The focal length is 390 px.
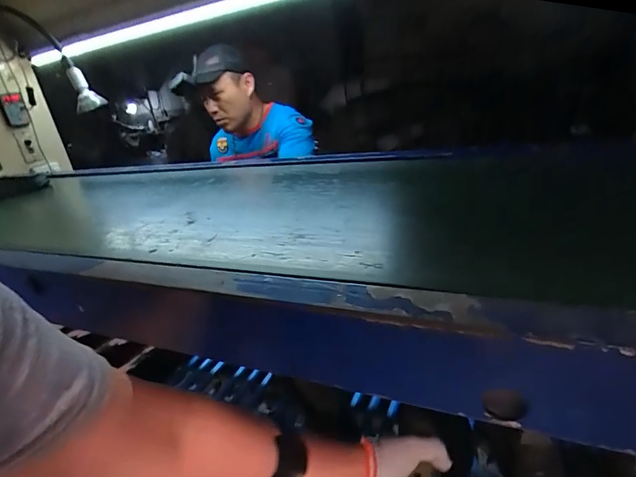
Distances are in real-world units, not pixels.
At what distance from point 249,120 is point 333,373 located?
99.1cm

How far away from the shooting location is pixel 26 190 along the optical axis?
1.010 meters

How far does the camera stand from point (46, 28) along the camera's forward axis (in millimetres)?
1083

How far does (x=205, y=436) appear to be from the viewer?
1.128 feet

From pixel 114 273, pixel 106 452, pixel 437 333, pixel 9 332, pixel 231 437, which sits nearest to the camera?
pixel 9 332

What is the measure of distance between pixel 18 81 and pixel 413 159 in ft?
4.207

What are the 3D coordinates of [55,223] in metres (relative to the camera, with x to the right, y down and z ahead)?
(-0.685, -0.039, 1.011)

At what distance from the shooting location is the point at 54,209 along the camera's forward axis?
101.1 cm

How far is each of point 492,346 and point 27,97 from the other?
59.08 inches

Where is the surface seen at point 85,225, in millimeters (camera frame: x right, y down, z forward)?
(-603, -33, 1006)

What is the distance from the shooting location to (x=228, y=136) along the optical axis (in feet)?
4.135

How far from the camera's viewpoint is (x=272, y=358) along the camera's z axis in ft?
1.103

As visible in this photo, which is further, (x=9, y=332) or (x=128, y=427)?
(x=128, y=427)

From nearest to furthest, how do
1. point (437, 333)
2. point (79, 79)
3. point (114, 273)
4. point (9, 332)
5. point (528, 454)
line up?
point (9, 332)
point (437, 333)
point (114, 273)
point (528, 454)
point (79, 79)

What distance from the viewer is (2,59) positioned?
1.193m

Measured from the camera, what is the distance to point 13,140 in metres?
1.273

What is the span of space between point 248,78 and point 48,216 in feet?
2.165

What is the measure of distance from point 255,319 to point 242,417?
0.115m

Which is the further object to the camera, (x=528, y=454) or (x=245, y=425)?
(x=528, y=454)

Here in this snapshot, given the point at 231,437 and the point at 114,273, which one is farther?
the point at 114,273

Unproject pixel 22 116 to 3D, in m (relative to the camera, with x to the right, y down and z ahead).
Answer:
(-0.950, -0.392, 1.245)

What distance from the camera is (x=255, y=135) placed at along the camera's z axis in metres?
1.214

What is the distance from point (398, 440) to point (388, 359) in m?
0.236
